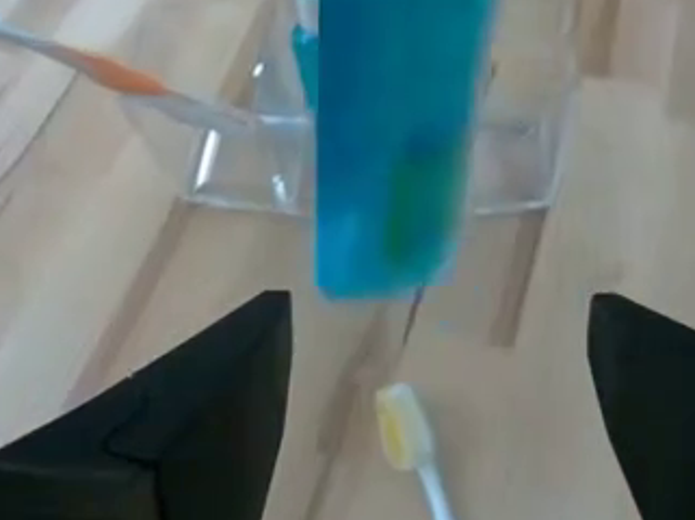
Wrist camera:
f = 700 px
Between the claim that the small blue tube near [403, 83] is further left than the orange-and-white toothbrush near [24, 40] and the claim that the orange-and-white toothbrush near [24, 40] is further left than the small blue tube near [403, 83], which is mistaken, the first claim or the second claim? Return JSON.
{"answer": "the first claim"}
If the small blue tube near [403, 83] were in the middle of the frame, which direction, right or left, would the camera turn to put the orange-and-white toothbrush near [24, 40] there instead? Return JSON.
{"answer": "left"}
Towing the orange-and-white toothbrush near [24, 40] and the small blue tube near [403, 83] away from the lens together, is the orange-and-white toothbrush near [24, 40] the trailing one? Return JSON.
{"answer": "no"}
A laser rangefinder at the camera fires one pulse that strikes both the orange-and-white toothbrush near [24, 40] and the small blue tube near [403, 83]. Does the reflection off the orange-and-white toothbrush near [24, 40] come back earlier? Return JSON.
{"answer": "no"}
